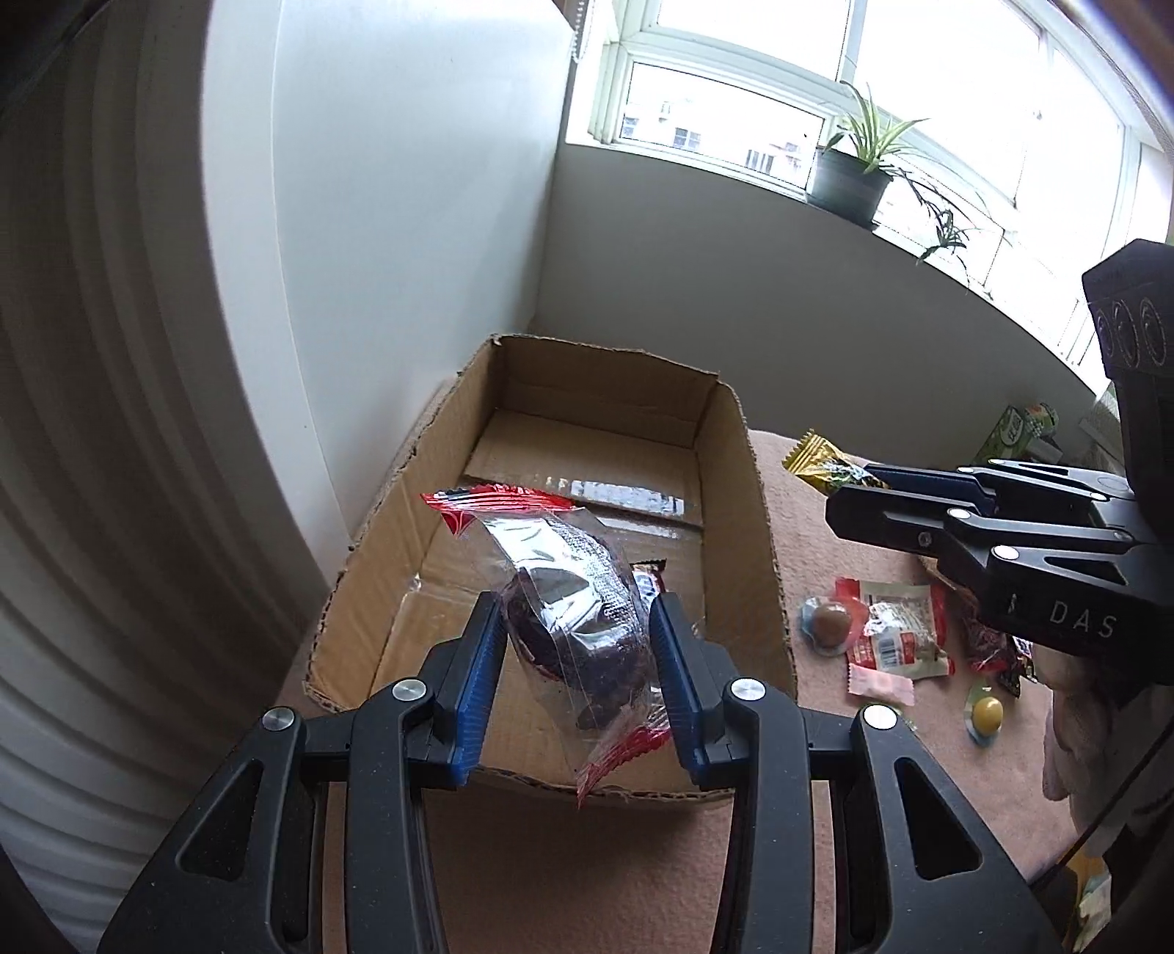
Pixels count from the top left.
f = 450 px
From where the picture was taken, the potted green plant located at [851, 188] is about 0.530 metres away.
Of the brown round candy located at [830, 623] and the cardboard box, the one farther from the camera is the cardboard box.
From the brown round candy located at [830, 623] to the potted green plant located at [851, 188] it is 0.729 metres.
